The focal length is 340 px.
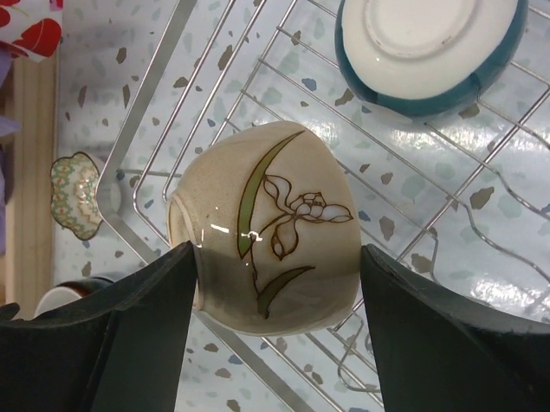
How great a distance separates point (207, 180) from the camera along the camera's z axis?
0.487 feet

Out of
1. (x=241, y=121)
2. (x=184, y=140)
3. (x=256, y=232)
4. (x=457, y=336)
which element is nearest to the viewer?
(x=457, y=336)

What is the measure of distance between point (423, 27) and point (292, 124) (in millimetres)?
94

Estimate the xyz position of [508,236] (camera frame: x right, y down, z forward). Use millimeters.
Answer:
(177, 23, 251)

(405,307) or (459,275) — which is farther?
(459,275)

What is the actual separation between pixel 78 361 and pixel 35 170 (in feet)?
1.504

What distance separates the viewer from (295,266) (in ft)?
0.450

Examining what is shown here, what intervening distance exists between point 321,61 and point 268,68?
0.167ft

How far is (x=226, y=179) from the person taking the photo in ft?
0.472

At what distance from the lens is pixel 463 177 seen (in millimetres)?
260

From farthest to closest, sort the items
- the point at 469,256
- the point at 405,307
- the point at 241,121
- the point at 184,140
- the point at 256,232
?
the point at 184,140, the point at 241,121, the point at 469,256, the point at 256,232, the point at 405,307

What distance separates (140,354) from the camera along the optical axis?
89 mm

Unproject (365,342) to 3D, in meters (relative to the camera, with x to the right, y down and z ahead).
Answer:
(0.082, 0.124, 0.305)

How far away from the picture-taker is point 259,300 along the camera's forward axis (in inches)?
5.55

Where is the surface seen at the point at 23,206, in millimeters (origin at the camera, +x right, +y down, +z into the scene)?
(-313, 1, 426)

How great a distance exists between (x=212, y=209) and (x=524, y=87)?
0.792 feet

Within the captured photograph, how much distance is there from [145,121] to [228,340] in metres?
0.265

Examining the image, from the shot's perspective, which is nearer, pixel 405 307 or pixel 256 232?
pixel 405 307

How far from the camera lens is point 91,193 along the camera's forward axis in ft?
1.390

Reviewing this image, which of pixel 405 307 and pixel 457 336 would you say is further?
pixel 405 307

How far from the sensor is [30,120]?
413 millimetres

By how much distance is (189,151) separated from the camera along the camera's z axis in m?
0.364

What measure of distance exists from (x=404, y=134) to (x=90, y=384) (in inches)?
10.55
